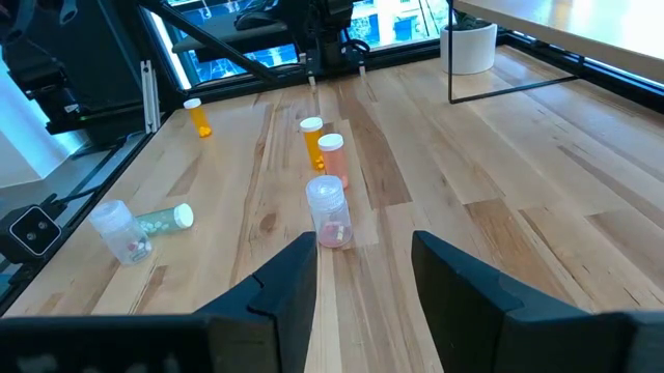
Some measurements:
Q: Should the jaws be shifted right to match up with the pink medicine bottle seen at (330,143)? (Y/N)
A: N
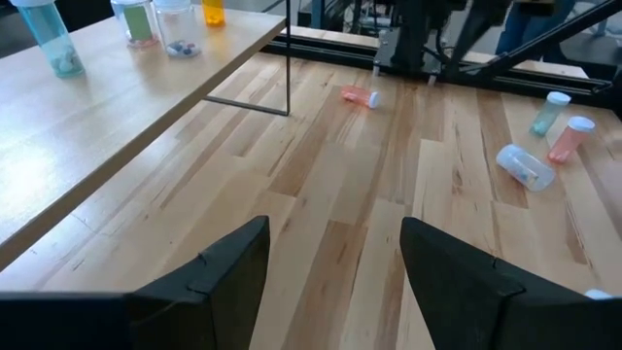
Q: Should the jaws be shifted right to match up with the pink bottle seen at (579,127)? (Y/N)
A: Y
